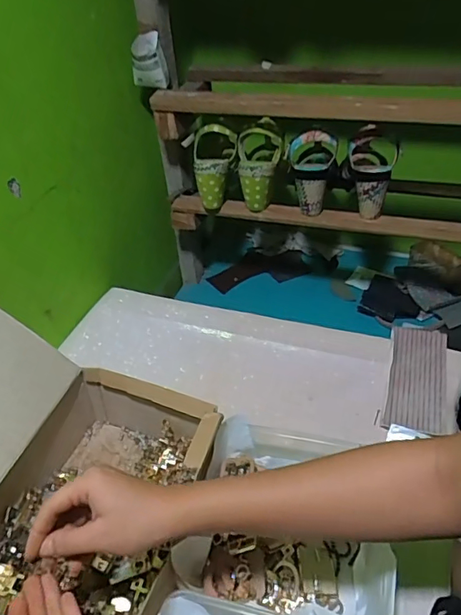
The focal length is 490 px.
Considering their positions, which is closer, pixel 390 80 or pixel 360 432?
pixel 360 432

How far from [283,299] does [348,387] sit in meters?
0.429

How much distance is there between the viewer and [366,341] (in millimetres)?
769

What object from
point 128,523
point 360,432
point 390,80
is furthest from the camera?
point 390,80

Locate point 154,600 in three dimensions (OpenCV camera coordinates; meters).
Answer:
(-0.069, 0.267, 0.446)

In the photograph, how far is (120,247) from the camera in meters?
0.991

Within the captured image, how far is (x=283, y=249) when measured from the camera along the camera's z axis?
4.073 feet

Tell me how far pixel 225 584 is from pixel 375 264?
87.5 cm

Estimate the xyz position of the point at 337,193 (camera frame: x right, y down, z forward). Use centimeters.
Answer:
(21.8, -23.3, 100.6)

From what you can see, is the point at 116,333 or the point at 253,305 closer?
the point at 116,333

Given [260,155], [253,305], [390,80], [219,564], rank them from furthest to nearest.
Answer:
[253,305] > [260,155] > [390,80] > [219,564]

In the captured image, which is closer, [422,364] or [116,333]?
[422,364]

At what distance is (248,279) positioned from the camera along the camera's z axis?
1148 mm

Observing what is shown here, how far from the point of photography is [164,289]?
1.132m

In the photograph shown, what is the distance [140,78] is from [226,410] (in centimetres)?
58.6

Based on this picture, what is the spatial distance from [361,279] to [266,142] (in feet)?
1.243

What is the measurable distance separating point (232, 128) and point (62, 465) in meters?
0.612

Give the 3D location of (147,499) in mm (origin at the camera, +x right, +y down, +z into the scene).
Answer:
(-63, 147, 376)

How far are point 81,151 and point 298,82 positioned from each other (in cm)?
41.3

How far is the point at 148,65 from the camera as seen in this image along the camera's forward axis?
834mm

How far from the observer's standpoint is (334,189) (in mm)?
1006

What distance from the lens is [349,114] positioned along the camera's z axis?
74.8cm

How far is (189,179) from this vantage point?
1011 mm
